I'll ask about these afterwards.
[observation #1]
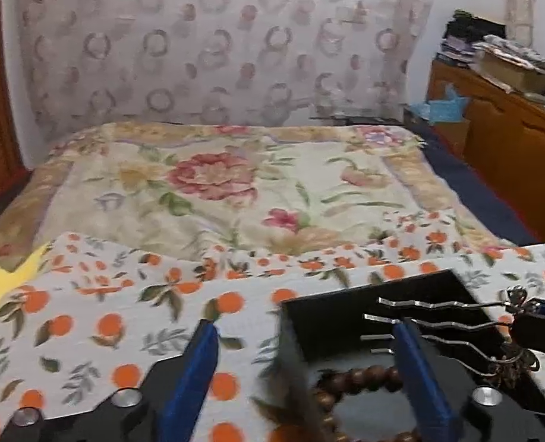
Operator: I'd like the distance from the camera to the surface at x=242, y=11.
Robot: ~66.5 inches
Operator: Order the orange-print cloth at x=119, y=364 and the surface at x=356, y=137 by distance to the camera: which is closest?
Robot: The orange-print cloth at x=119, y=364
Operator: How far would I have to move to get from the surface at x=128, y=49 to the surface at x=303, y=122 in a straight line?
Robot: ~43.3 inches
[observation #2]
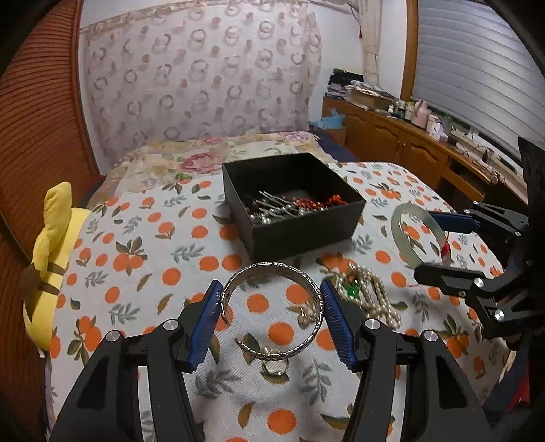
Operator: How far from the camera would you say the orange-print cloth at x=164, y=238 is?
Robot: ~9.1 inches
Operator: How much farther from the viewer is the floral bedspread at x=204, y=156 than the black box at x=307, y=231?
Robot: ~34.6 inches
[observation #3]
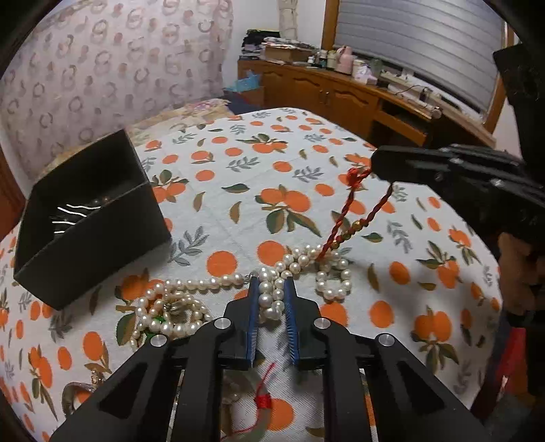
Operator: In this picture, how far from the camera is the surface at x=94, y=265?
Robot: ~4.2 inches
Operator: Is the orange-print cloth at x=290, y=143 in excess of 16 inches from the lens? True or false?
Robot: False
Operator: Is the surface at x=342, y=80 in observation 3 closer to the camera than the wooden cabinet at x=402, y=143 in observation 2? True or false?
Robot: True
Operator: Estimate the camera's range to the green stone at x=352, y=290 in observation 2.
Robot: ~7.4 inches
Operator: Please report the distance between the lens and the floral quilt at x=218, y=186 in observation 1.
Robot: ~39.3 inches
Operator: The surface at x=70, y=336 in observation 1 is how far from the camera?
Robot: ~9.5 inches
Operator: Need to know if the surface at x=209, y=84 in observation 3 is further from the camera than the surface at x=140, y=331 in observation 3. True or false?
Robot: True
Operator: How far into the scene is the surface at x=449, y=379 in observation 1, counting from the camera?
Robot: ~3.2 inches
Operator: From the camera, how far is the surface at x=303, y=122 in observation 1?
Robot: ~83.2 inches
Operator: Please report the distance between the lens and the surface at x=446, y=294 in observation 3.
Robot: ~5.3 inches
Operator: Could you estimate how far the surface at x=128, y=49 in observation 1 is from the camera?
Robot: ~66.4 inches
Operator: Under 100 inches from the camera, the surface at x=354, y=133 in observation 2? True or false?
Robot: True
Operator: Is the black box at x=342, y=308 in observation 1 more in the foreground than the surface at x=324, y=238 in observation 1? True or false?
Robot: True
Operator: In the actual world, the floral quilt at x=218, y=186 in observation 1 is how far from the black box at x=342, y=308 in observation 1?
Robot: ~32.1 inches
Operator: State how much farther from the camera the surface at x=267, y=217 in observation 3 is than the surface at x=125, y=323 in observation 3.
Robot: ~2.7 inches
